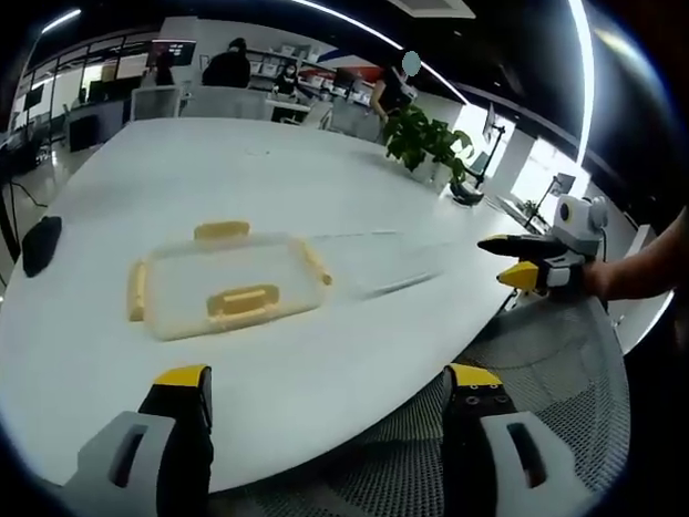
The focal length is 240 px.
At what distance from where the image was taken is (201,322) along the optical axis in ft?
0.543

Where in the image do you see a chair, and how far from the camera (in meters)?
(512, 366), 0.196 meters

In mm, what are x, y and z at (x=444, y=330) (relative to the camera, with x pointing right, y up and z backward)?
(124, -88, -263)

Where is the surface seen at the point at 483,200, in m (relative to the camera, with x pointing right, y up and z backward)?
(0.919, 0.379, -1.326)

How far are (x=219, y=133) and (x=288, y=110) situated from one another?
2.986m

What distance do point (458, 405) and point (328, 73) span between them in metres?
6.495

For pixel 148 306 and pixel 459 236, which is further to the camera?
pixel 459 236

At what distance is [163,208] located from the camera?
0.254m

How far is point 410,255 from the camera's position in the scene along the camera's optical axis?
0.373m

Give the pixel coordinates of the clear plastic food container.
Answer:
[229, 281]

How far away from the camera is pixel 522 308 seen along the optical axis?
0.299 metres

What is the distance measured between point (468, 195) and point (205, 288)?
3.503ft

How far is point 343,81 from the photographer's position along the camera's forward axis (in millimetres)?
3878

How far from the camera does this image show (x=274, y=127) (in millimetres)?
881

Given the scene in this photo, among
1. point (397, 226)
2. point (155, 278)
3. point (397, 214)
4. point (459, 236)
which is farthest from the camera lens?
point (459, 236)

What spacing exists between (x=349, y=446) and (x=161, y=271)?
0.760 feet

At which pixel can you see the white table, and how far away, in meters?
(324, 181), 0.505 meters

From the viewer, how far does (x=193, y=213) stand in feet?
0.885

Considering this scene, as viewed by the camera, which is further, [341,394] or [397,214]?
[397,214]

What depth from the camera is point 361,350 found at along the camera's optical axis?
205mm
